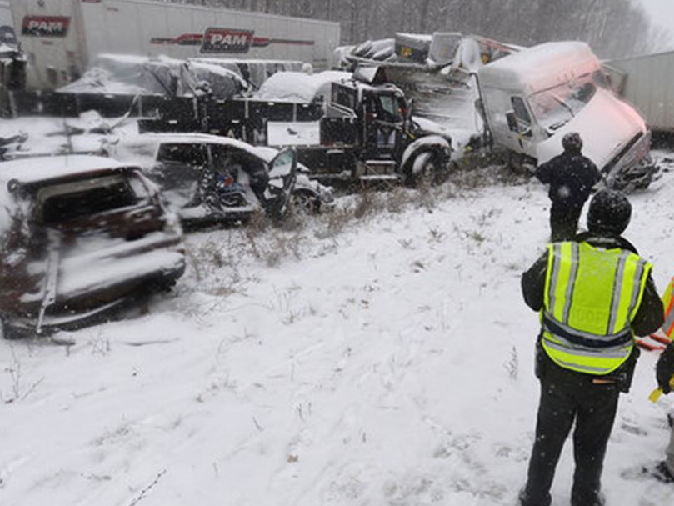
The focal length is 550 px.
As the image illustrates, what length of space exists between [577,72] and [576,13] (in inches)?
2264

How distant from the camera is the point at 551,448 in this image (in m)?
2.65

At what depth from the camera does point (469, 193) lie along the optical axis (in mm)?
11046

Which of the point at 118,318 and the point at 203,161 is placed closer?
the point at 118,318

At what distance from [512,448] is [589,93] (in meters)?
9.97

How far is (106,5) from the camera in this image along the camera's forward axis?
55.7 feet

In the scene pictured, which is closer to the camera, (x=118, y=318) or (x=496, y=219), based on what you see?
(x=118, y=318)

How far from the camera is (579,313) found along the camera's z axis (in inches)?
94.2

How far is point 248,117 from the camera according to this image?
12.4 m

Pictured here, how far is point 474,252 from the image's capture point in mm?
7211

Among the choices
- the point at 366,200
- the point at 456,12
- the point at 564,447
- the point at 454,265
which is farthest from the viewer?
the point at 456,12

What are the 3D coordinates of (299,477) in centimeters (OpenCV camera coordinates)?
(-22, 133, 327)

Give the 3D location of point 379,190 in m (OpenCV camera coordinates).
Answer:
(0.91, -1.32, 11.52)

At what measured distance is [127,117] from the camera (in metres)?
10.5

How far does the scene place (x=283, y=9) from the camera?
4052 cm

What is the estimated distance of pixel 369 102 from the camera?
11.5 metres

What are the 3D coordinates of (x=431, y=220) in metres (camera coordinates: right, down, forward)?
(1.57, -0.54, 8.91)

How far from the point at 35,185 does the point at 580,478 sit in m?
4.84

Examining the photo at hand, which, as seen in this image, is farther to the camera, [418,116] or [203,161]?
[418,116]

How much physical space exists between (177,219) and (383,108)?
22.5ft

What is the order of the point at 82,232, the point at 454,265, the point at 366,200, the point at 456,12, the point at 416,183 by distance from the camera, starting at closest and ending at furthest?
1. the point at 82,232
2. the point at 454,265
3. the point at 366,200
4. the point at 416,183
5. the point at 456,12

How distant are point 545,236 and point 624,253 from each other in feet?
19.3

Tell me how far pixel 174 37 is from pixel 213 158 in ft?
46.0
